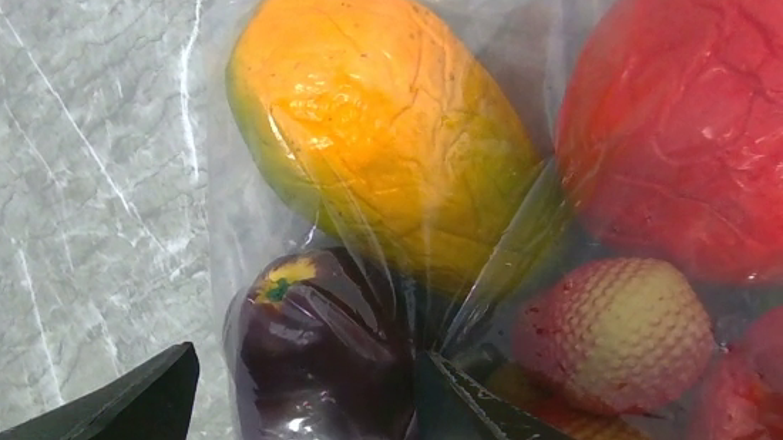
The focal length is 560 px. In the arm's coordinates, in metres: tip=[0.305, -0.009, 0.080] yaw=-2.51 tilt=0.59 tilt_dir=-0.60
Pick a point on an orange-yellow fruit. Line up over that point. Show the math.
Orange-yellow fruit: pixel (370, 121)
Where the gripper would land: (303, 361)
Gap right in the image ≈ 0.015 m
Gap up in the image ≈ 0.062 m
Image right, in the arm's axes = (cos(yaw), sin(yaw)) = (cos(-2.51), sin(-2.51)) = (-0.807, -0.590)
Image up, in the arm's axes = (-sin(yaw), cos(yaw)) = (0.590, -0.807)
Move = gap right · image right + gap up · image up = 0.015 · (-0.807, -0.590) + 0.062 · (0.590, -0.807) = (0.024, -0.059) m
New position = tip + move = (0.305, -0.009) + (0.024, -0.059) = (0.329, -0.068) m
Length of the move = √(0.024² + (-0.059)²) = 0.064 m
Lined up before the move (within 0.02 m)? 0.064 ≥ 0.02, so no
